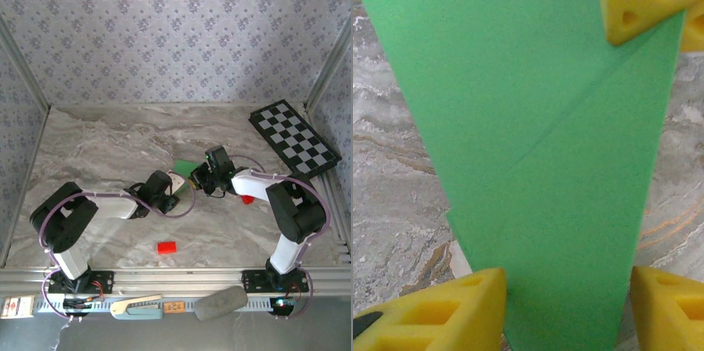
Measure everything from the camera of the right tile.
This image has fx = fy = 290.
the green paper near (x=545, y=183) relative to gripper: 7 millimetres to the left, 29 millimetres up, 16 millimetres forward
